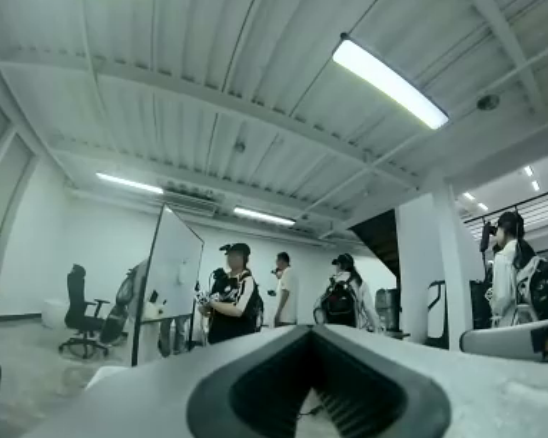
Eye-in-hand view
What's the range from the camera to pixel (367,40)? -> 122.9 centimeters.
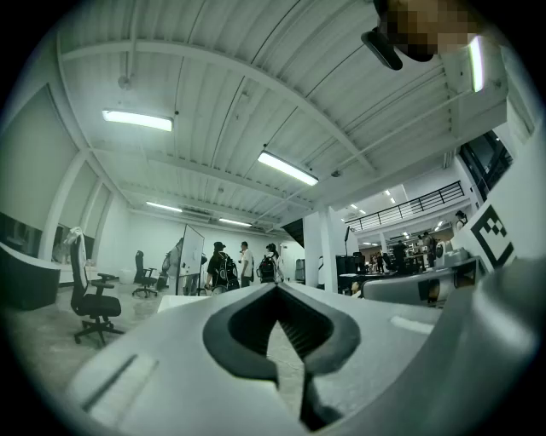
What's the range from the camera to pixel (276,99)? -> 119.9 centimeters.
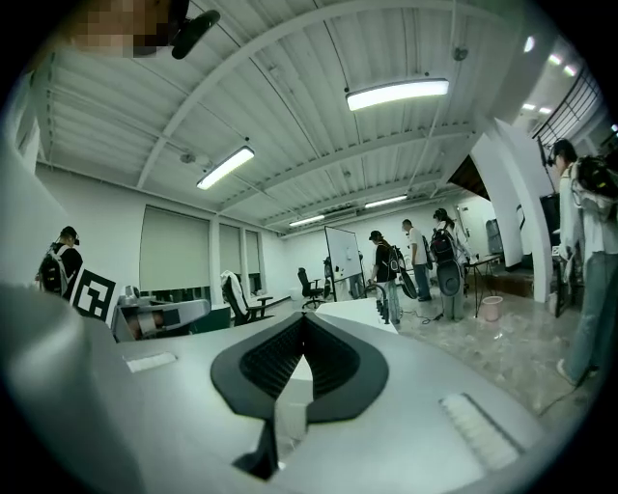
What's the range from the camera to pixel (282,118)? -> 145.6 centimeters.
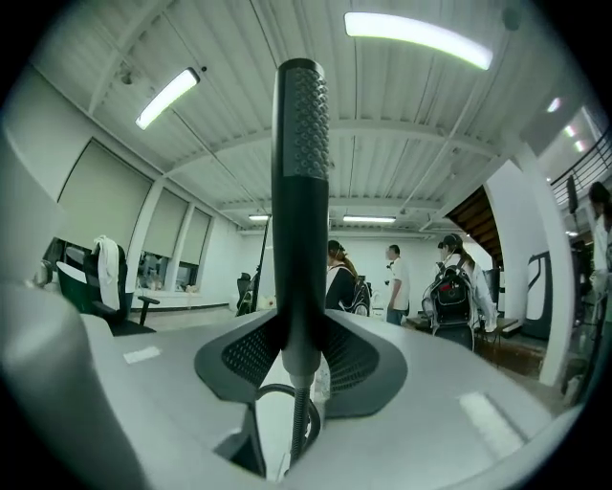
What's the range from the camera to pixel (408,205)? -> 256.4 centimeters.
